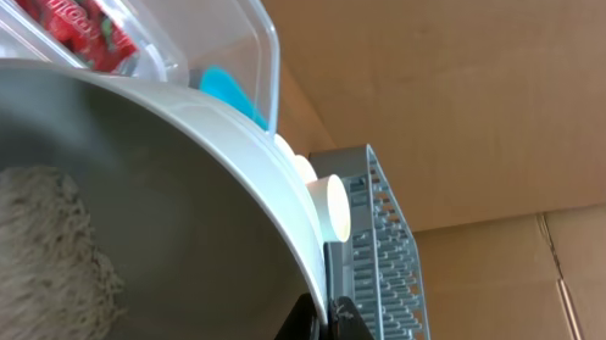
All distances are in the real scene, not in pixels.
- the point at (104, 260) / the point at (89, 128) distance: 5.0 cm
- camera depth of the point at (324, 179): 44.0 cm
- depth at the point at (89, 128): 11.7 cm
- the point at (87, 271) ↔ the point at (257, 66) distance: 23.9 cm
- lens-to-point at (267, 77) distance: 32.5 cm
